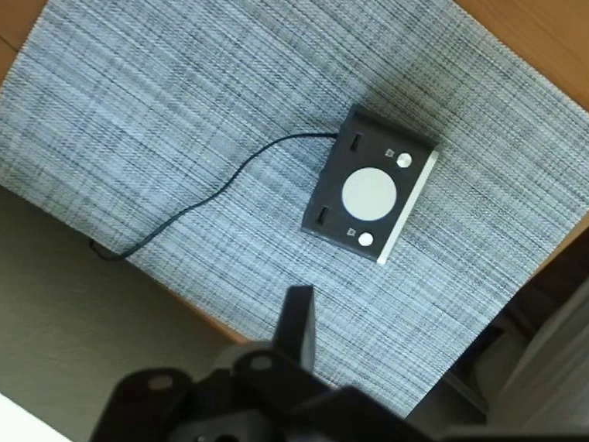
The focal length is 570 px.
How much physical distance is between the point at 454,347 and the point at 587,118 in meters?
0.231

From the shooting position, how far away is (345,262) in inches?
19.58

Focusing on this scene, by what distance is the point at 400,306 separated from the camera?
1.648ft

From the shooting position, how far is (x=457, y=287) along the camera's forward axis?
491 mm

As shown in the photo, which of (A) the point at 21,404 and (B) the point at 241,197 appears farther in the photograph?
(B) the point at 241,197

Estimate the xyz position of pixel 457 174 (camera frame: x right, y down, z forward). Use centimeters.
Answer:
(13.6, -3.9, 46.3)

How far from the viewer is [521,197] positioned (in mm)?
461

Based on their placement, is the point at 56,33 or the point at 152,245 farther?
the point at 152,245

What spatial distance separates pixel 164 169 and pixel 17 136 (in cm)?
11.8

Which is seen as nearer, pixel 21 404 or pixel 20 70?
pixel 21 404

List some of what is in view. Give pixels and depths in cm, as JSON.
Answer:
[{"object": "speaker", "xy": [370, 190], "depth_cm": 40.6}]

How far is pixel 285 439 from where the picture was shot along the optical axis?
0.099m

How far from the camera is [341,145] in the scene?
1.329 ft

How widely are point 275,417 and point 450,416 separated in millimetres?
829

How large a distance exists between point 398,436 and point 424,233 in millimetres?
408

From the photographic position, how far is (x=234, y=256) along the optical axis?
1.656 ft

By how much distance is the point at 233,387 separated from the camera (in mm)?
115

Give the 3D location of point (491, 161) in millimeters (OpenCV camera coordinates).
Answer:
(163, -50, 456)
